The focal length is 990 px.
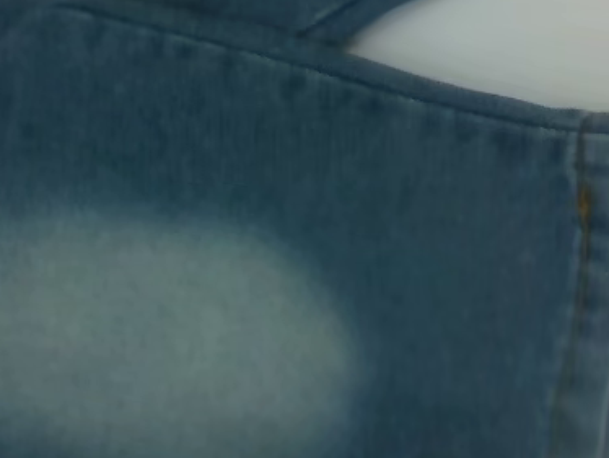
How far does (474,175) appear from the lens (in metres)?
0.329

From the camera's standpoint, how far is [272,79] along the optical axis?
35.1cm

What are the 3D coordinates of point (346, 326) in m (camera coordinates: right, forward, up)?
(0.014, 0.332, -0.033)

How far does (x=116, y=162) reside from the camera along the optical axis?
0.360 meters

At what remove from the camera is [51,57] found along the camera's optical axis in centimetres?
37.1

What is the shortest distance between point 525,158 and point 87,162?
0.510 feet

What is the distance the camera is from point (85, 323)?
14.14 inches

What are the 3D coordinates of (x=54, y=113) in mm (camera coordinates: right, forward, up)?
(-93, 367, 43)

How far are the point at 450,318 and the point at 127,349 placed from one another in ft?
0.378

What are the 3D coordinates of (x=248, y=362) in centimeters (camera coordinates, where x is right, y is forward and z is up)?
(-1.9, 33.9, -4.6)

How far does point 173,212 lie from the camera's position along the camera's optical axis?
35.4 centimetres

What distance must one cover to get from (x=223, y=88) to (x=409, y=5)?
0.073 meters

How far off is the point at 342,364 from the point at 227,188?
0.074 meters

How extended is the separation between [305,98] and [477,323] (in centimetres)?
9.8

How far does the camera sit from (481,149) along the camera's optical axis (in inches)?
13.01

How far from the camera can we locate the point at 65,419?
1.158 ft

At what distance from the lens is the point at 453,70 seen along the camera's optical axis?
0.350 metres

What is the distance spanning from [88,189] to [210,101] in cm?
5.7
